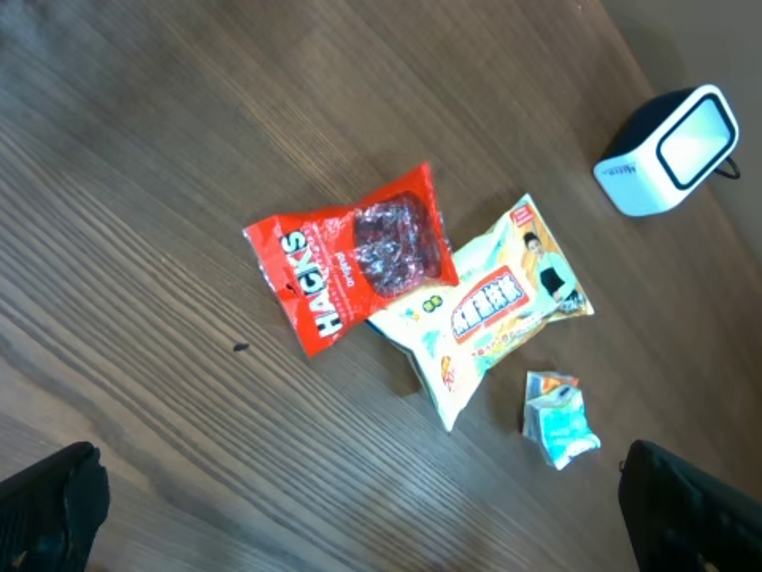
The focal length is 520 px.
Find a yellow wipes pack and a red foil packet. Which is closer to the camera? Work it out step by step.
Yellow wipes pack: at (461, 324), depth ≈ 47.8 cm
Red foil packet: at (351, 255), depth ≈ 41.2 cm
Comparison: 41.2 < 47.8
Closer to the camera: red foil packet
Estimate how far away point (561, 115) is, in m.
0.544
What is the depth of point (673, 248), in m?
0.646
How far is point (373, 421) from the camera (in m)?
0.473
